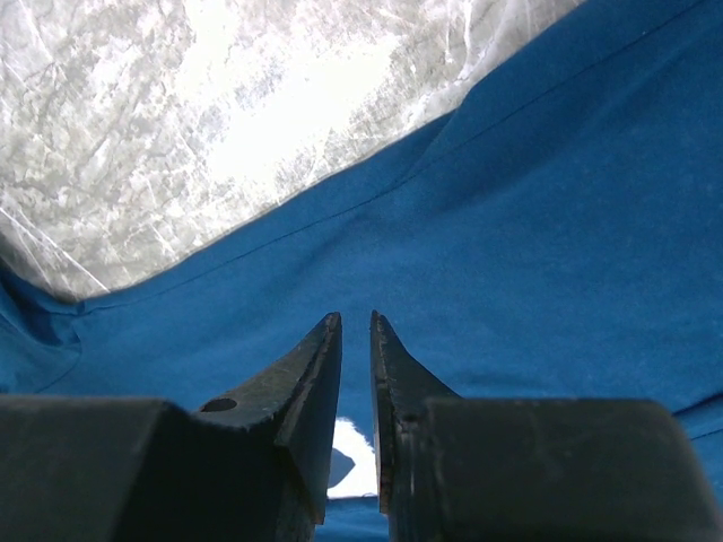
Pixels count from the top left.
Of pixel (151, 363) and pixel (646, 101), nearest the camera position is pixel (646, 101).
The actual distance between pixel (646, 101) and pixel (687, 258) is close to 0.066 m.
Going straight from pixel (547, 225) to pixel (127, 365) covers 0.279 m.
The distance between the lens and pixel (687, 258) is 0.173 m.
